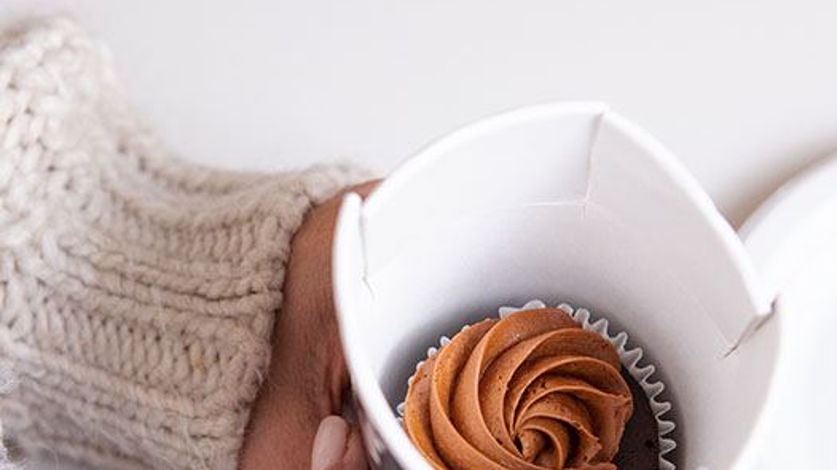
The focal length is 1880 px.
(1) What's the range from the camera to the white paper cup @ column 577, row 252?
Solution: about 0.485 m
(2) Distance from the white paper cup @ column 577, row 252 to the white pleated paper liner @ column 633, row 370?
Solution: about 0.036 m
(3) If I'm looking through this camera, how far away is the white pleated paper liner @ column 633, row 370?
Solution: about 0.497 m
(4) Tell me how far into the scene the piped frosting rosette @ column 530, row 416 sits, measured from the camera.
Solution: about 0.488 m
